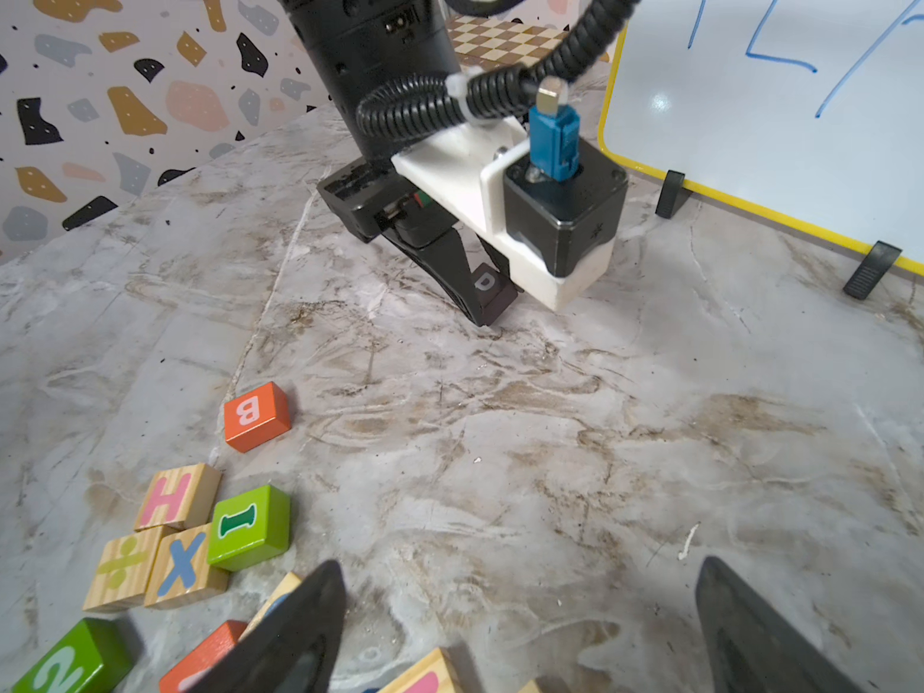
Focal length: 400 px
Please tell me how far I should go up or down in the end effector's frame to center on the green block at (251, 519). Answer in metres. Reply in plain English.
Shift 0.067 meters down.
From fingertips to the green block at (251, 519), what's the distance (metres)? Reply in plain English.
Around 0.168 meters, I'd say.
